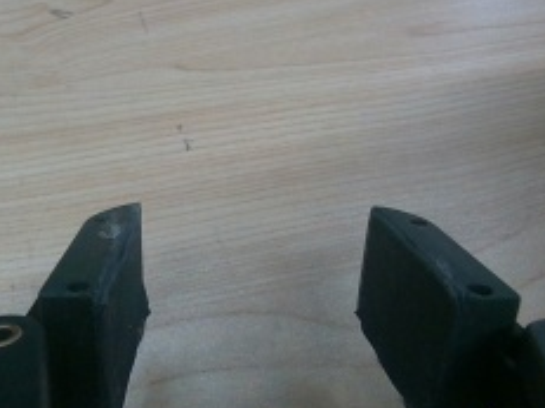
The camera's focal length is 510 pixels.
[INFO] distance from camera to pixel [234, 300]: 13 centimeters.
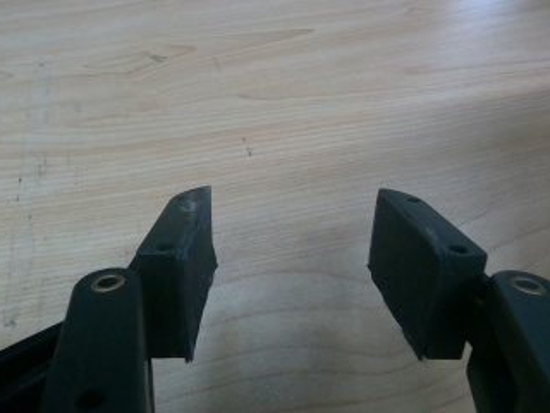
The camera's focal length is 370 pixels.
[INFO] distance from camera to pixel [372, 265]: 13 centimeters.
